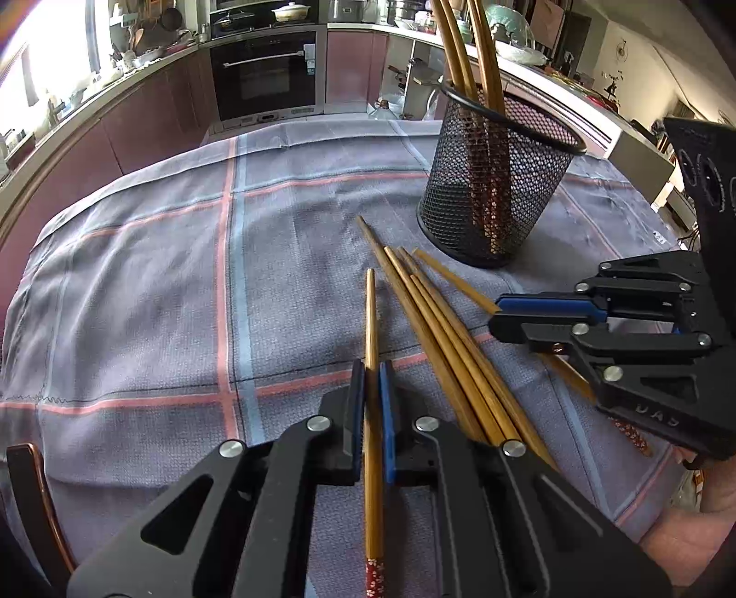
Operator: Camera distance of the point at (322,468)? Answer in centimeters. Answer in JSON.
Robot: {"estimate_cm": 7}
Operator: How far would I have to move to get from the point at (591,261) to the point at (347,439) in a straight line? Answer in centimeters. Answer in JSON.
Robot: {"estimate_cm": 25}
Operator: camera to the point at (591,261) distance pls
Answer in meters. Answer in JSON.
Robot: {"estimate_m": 0.19}
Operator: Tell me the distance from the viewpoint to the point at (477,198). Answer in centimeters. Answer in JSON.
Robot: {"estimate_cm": 14}
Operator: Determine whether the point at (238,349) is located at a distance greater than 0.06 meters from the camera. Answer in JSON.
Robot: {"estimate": true}
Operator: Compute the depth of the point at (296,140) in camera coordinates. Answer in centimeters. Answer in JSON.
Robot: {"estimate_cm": 24}
